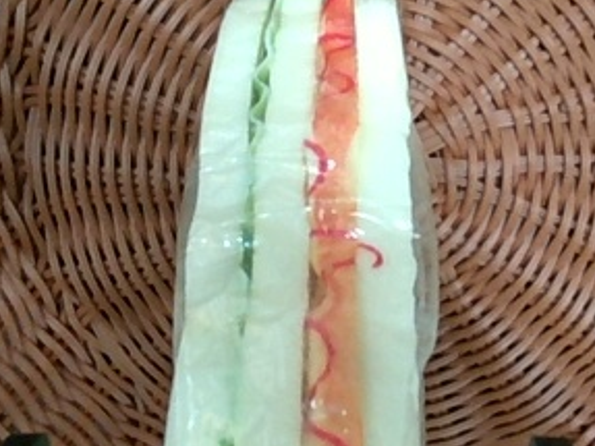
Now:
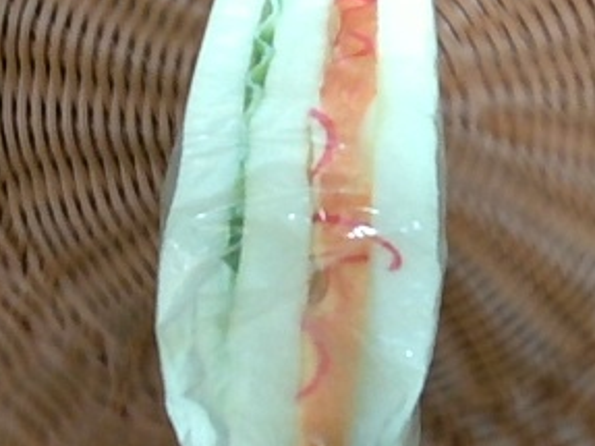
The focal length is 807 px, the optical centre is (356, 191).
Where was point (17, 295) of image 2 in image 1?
[51, 335]
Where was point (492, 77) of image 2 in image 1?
[526, 140]
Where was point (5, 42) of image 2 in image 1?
[51, 89]
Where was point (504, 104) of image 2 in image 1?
[534, 165]
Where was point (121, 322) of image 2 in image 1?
[151, 363]
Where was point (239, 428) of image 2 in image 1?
moved
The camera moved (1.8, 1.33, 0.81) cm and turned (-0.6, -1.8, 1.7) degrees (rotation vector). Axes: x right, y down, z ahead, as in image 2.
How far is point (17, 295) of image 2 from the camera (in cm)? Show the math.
In image 1: (51, 335)
Lens distortion: small
Corrected for the turn = (51, 335) rotated by (0.6, 1.8, -1.7) degrees = (84, 333)
Disparity in x = 84 - 17 = 67 px
Pixels from centre = 84 - 356 = -272 px
Depth = (focal length * move right - pixels from centre * move ahead) / disparity = (807 * 1.8 - (-272) * 0.81) / 67 = (1452.6 - (-220.32)) / 67 = 1672.92 / 67 = 25.0 cm
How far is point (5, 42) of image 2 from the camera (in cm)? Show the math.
In image 1: (51, 89)
Lens distortion: small
Corrected for the turn = (51, 89) rotated by (0.6, 1.8, -1.7) degrees = (76, 90)
Disparity in x = 76 - 5 = 71 px
Pixels from centre = 76 - 356 = -280 px
Depth = (focal length * move right - pixels from centre * move ahead) / disparity = (807 * 1.8 - (-280) * 0.81) / 71 = (1452.6 - (-226.8)) / 71 = 1679.4 / 71 = 23.7 cm
